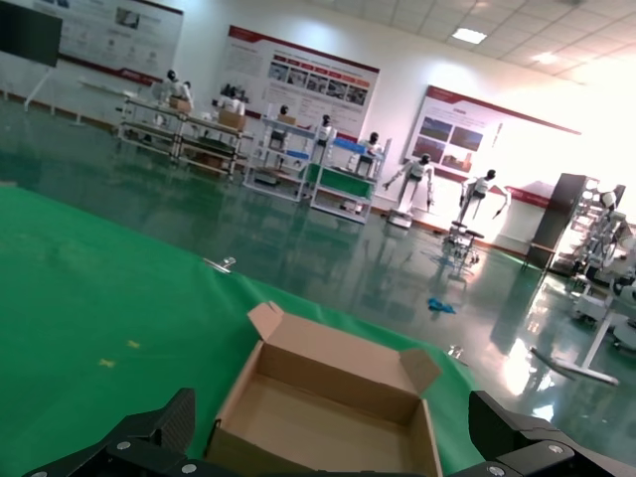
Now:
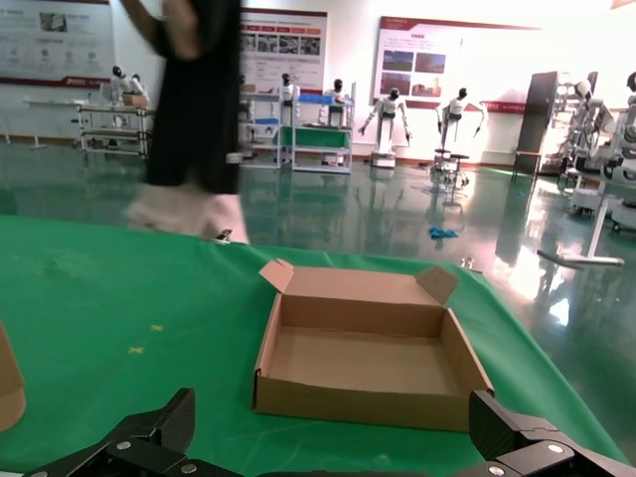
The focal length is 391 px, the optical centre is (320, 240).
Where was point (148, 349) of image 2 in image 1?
[119, 365]
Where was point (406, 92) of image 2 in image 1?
[437, 160]
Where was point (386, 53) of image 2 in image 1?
[426, 119]
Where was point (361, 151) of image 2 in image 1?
[380, 205]
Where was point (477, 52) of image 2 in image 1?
[513, 140]
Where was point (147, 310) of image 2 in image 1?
[129, 323]
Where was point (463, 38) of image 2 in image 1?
[503, 123]
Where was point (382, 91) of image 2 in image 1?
[414, 154]
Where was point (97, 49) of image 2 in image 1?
[160, 50]
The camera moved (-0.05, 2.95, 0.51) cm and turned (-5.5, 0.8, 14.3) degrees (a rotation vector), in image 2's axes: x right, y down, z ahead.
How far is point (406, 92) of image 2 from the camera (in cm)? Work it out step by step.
Same point in image 1: (437, 160)
Lens distortion: small
With the camera's turn undone = (437, 160) rotated by (5.5, -0.8, -14.3) degrees = (406, 94)
Shift in y = 94 - 92 = 2 px, too small to triangulate
Estimated depth ≈ 539.2 cm
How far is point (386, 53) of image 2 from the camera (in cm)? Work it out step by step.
Same point in image 1: (426, 119)
Lens distortion: small
With the camera's turn undone = (426, 119) rotated by (5.5, -0.8, -14.3) degrees = (385, 54)
Shift in x = 385 - 386 = -1 px, too small to triangulate
Estimated depth ≈ 525.2 cm
